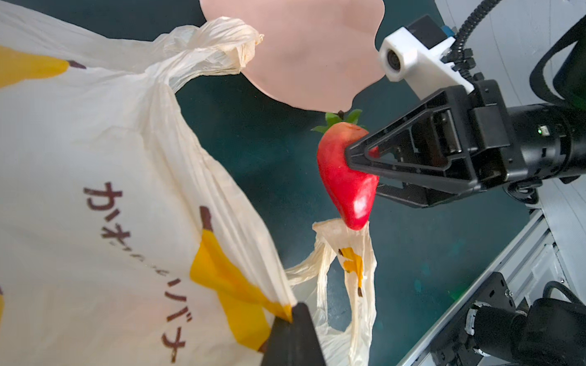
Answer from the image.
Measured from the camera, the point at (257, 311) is 4 inches away.
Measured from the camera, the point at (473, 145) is 7 inches away.
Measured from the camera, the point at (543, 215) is 23 inches away.
